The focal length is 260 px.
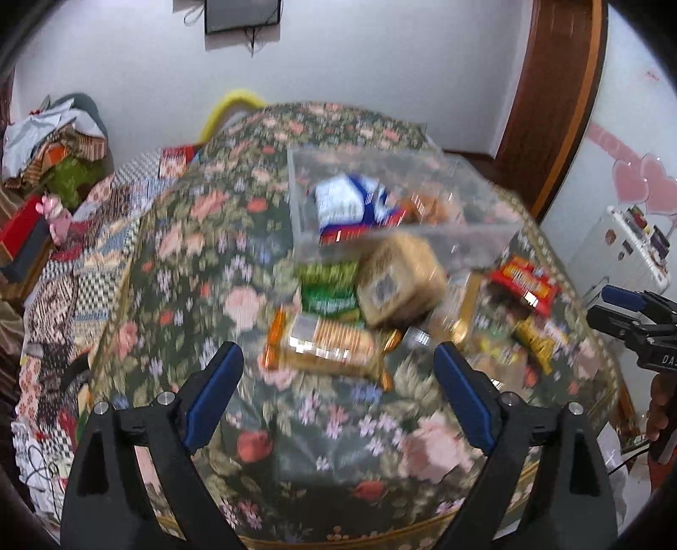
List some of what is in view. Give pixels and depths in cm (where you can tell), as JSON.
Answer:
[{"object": "floral bedspread", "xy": [338, 444], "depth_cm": 15.8}, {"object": "red box", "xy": [20, 232]}, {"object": "white cabinet", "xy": [626, 250]}, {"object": "tan packet", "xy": [397, 279], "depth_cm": 20.1}, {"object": "wooden door", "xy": [550, 105]}, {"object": "clear plastic bin", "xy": [487, 220]}]

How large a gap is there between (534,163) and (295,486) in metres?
2.331

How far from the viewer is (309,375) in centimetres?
19.7

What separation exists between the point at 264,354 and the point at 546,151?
2233 mm

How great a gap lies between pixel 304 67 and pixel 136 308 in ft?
4.941

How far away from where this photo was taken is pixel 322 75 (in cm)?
120.7

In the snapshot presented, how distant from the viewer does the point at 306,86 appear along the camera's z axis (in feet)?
4.067

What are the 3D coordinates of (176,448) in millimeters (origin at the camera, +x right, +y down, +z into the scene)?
(-42, 45, 45)

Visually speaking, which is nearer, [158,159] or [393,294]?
[393,294]

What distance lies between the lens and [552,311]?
256 millimetres

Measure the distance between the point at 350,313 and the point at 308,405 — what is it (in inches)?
3.49

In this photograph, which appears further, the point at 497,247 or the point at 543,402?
the point at 497,247

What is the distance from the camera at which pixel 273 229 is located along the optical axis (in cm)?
30.2

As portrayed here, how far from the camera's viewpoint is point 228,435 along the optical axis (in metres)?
0.154

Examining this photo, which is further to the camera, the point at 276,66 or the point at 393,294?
the point at 276,66

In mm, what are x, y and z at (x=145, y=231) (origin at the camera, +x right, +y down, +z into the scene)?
(-321, -70, 339)

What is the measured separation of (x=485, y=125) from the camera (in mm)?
1740

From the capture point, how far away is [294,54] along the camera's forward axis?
1056mm
